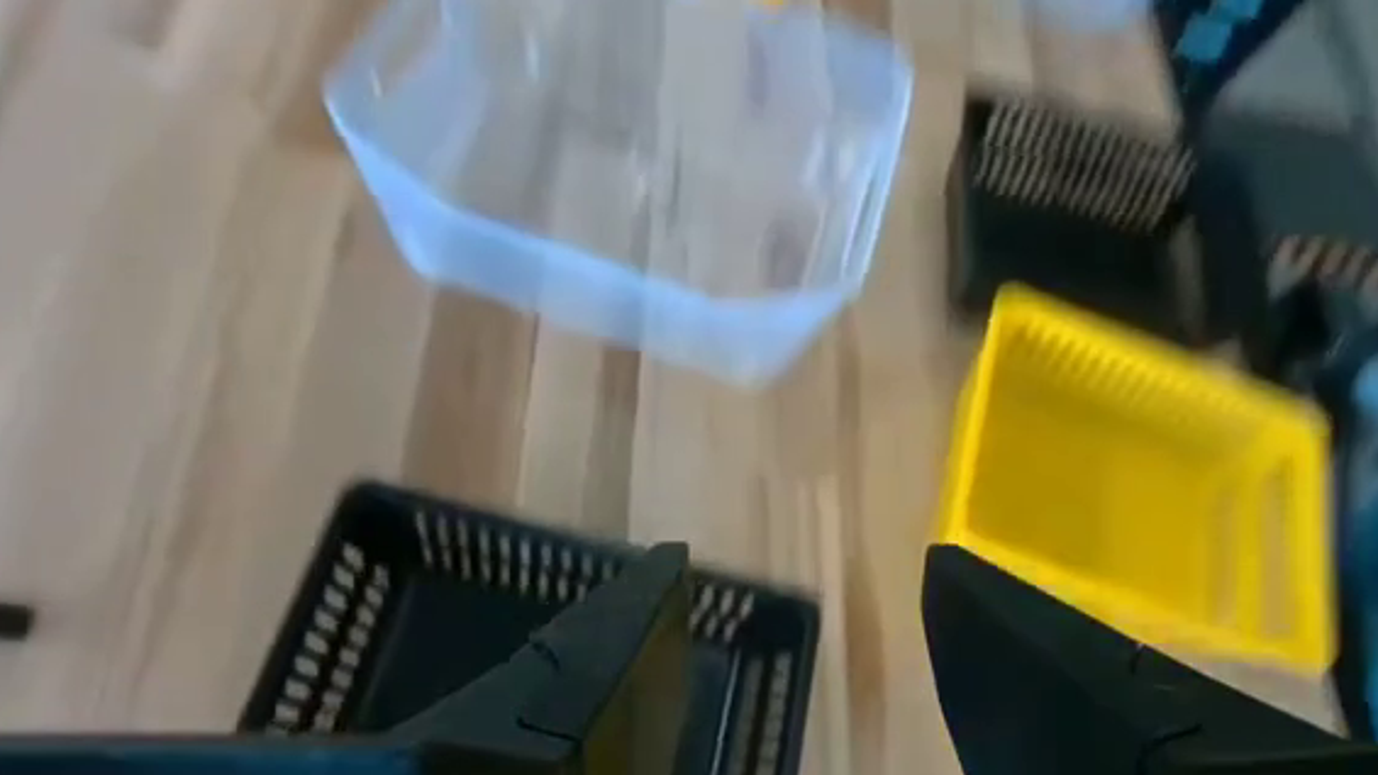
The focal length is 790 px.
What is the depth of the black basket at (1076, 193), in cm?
39.0
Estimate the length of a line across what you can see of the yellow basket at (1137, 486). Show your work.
Physical size ≈ 15.9 cm
Edge pixels: (958, 416), (1331, 562)
Size in pixels = sqrt((1331 - 958)^2 + (562 - 416)^2) = 401 px
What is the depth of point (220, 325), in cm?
31.0
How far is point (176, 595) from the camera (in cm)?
27.2
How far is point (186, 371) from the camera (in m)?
0.30
